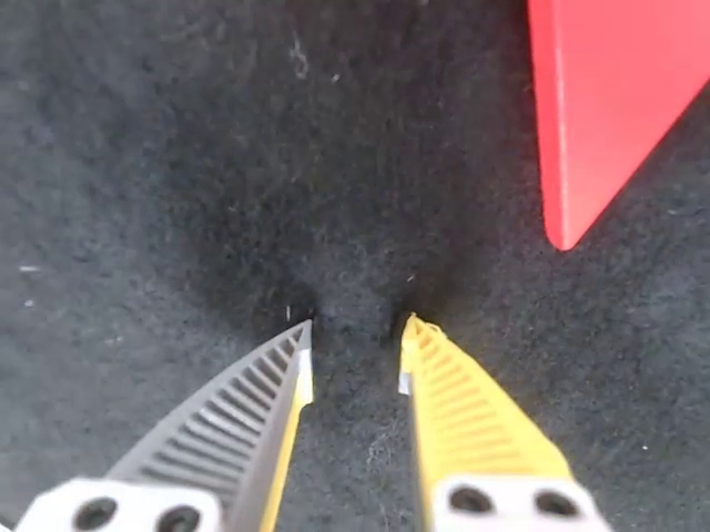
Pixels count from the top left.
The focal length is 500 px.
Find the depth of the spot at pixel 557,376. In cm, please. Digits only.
13.6

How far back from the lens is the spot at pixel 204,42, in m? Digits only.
0.088

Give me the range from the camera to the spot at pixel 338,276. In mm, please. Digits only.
113

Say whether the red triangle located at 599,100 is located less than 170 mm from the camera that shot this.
yes

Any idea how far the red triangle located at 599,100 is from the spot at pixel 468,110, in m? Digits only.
0.023

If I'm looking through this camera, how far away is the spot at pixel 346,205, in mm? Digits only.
105

